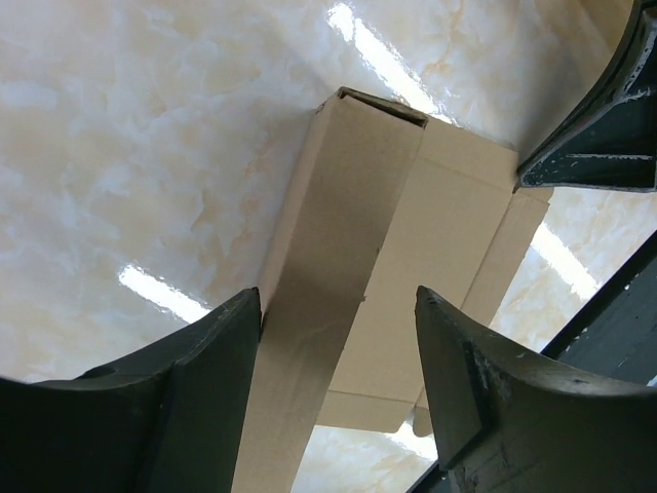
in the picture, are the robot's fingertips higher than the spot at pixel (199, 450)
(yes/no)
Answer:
yes
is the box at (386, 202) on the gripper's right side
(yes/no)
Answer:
yes
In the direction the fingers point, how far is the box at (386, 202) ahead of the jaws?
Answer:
~15 mm
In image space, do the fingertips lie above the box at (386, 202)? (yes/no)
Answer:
no
